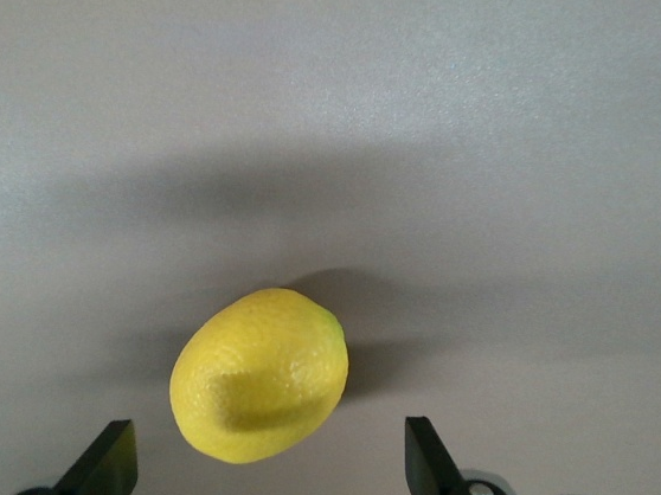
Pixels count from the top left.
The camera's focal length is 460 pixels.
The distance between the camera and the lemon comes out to 16.9 cm.
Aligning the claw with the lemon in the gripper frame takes 0.5 cm left and 1.4 cm up.
